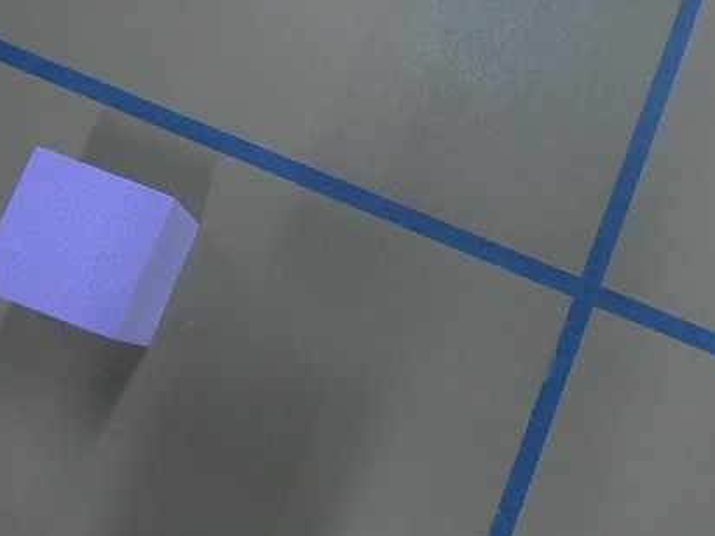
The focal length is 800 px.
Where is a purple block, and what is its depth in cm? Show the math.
Position in the image: (89, 245)
Endpoints: (4, 215), (175, 280)
Apparent size = √((175 - 4)² + (280 - 215)²) = 183 px
True size ≈ 7.6 cm
Depth = focal length · true size / apparent size = 800 · 7.6 / 183 = 33.2 cm
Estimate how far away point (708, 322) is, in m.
0.384
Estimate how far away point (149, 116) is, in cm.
39.2
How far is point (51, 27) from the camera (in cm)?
39.9
